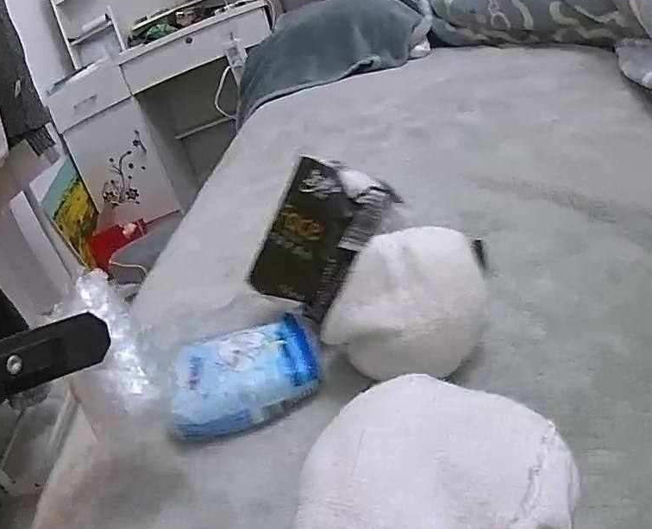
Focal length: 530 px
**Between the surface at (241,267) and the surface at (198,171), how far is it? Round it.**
Approx. 175 centimeters.

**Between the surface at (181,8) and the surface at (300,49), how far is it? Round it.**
Approx. 92 centimeters.

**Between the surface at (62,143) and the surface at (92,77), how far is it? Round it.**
Approx. 25 centimeters.

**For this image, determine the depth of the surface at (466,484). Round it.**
Approx. 9 centimeters.

